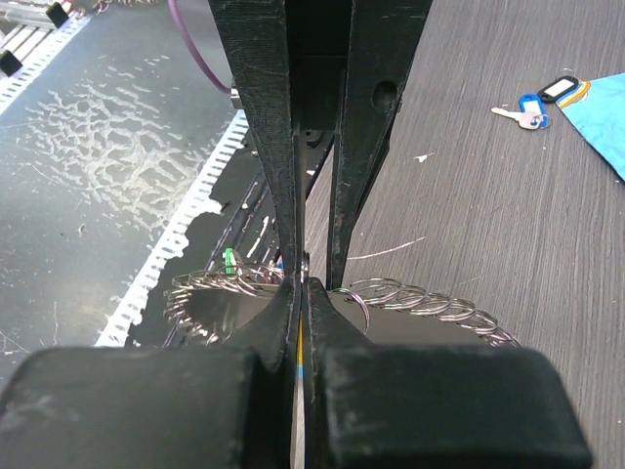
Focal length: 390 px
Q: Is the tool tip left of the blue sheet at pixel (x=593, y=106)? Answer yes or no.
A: yes
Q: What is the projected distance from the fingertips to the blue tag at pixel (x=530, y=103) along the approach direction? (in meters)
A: 0.310 meters
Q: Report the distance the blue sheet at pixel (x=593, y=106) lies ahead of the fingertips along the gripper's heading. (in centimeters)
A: 29.4 centimeters
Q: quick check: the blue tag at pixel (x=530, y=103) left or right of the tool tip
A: right
